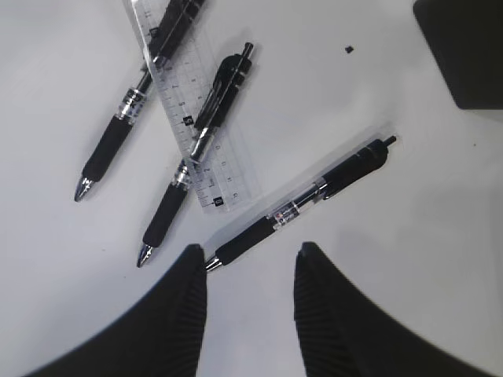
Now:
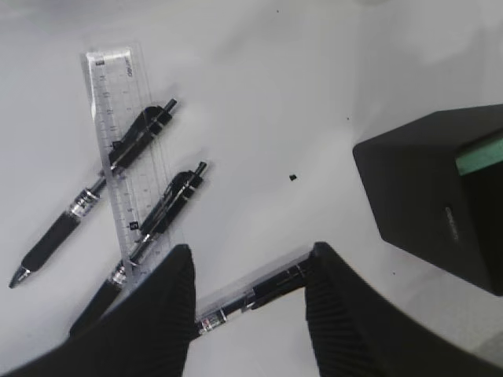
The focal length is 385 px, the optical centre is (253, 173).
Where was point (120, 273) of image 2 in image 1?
[184, 173]
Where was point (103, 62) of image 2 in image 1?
out of view
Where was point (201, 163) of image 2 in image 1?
[247, 44]
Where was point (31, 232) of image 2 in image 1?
[84, 142]
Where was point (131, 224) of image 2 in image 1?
[185, 119]
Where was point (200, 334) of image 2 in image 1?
[274, 230]
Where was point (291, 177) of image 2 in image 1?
[347, 50]
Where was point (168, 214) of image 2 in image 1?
[222, 105]
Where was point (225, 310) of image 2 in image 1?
[296, 202]
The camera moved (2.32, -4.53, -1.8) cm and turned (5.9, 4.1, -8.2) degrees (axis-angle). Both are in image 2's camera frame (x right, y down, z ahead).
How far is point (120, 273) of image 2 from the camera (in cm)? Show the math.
Same point in image 1: (184, 173)
Lens distortion: small
Corrected for the turn = (184, 173) rotated by (-5.9, -4.1, 8.2) degrees = (153, 201)
Parallax in y = 201 - 273 = -72 px
Pixels from centre = 201 - 173 = 28 px
Depth = (focal length * move down - pixels from centre * move ahead) / parallax = (385 * (-4.53) - 28 * (-1.8)) / (-72) = (-1744.05 - (-50.4)) / (-72) = -1693.65 / (-72) = 23.5 cm
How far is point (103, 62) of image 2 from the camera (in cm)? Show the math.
Same point in image 1: out of view, so can't triangulate
Depth ≈ 23.6 cm
